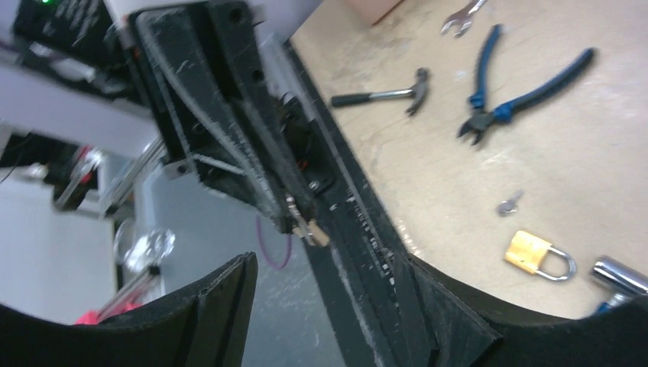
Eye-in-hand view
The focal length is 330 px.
which way does the hammer located at (417, 92) move in the image to get to the small brass padlock located at (529, 248), up or down?

down

Should the robot move its gripper left or right to line up with the small brass padlock located at (529, 248)?

right

Horizontally in the image, which side of the gripper is the hammer located at (417, 92) on?

right

